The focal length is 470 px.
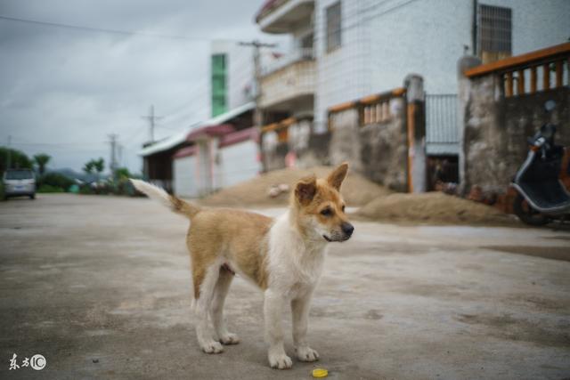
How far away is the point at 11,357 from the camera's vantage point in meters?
2.68

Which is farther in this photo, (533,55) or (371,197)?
(371,197)

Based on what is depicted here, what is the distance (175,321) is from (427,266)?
3135 mm

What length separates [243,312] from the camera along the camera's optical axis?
3.73 m

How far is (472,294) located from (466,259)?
172 cm

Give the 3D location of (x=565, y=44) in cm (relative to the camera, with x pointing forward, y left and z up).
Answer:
(849, -508, 263)

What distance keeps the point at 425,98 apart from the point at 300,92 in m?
7.52

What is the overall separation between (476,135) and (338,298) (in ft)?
26.2

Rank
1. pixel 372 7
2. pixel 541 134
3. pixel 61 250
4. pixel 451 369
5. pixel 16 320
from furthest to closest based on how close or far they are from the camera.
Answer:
pixel 372 7
pixel 541 134
pixel 61 250
pixel 16 320
pixel 451 369

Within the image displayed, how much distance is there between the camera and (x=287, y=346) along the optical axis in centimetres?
310

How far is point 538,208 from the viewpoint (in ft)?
27.6

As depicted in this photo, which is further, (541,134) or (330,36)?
(330,36)

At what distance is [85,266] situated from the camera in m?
5.29

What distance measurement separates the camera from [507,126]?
996cm

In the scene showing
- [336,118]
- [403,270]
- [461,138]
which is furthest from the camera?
[336,118]

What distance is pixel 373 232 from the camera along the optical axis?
8.58m

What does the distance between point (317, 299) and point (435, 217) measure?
6.74m

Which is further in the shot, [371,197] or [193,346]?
[371,197]

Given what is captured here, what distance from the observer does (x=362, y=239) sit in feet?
25.1

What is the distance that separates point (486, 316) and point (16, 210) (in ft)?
21.0

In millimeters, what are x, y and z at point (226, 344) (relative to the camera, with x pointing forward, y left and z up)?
(3092, 384, -1020)

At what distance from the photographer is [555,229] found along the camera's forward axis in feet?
27.6

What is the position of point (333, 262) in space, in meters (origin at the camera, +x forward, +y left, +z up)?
(5.69, -0.59, -0.88)
